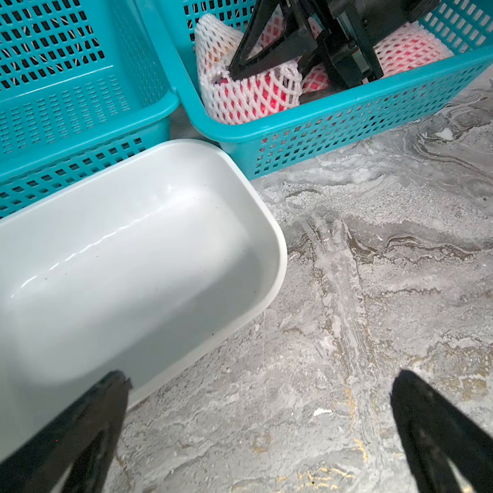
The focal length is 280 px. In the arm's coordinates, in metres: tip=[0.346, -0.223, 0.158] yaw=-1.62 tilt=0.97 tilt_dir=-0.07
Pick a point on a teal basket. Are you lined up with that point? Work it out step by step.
Teal basket: pixel (23, 93)
Where the gripper would land if lowered vertically: (257, 392)
Error right in the image ≈ -0.298 m
Error up in the image ≈ 0.312 m
Image right, in the arm's axes = (cos(yaw), sin(yaw)) = (cos(-1.62), sin(-1.62)) = (-0.049, -0.999)
Image up, in the arm's axes = (-sin(yaw), cos(yaw)) = (0.999, -0.049)
Move = error right × image right + error up × image up = -0.298 × (-0.049, -0.999) + 0.312 × (0.999, -0.049) = (0.326, 0.282) m
Target = tip + move = (0.346, -0.223) + (0.326, 0.282) = (0.672, 0.059) m
Distance to move = √(0.326² + 0.282²) = 0.431 m
Lined up (within 0.02 m)? 0.431 ≥ 0.02, so no
